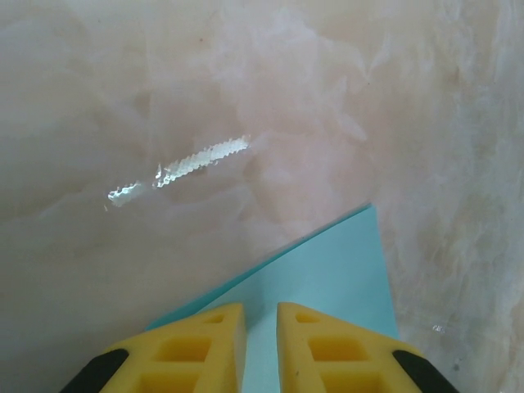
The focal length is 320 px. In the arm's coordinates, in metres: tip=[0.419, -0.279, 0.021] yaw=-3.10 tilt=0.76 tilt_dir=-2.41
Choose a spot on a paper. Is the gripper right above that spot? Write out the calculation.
Paper: at (333, 273)
Going straight down, the gripper lands at: (252, 313)
Error right in the image ≈ 0.035 m
Error up in the image ≈ 0.008 m
Image right, in the arm's axes = (cos(yaw), sin(yaw)) = (cos(-3.10), sin(-3.10)) = (-0.999, -0.042)
Image up, in the arm's axes = (-sin(yaw), cos(yaw)) = (0.042, -0.999)
Move = error right · image right + error up · image up = 0.035 · (-0.999, -0.042) + 0.008 · (0.042, -0.999) = (-0.035, -0.009) m
Goal = tip + move = (0.419, -0.279) + (-0.035, -0.009) = (0.384, -0.288) m
Length of the move = √((-0.035)² + (-0.009)²) = 0.036 m
Lined up (within 0.02 m)? 0.036 ≥ 0.02, so no
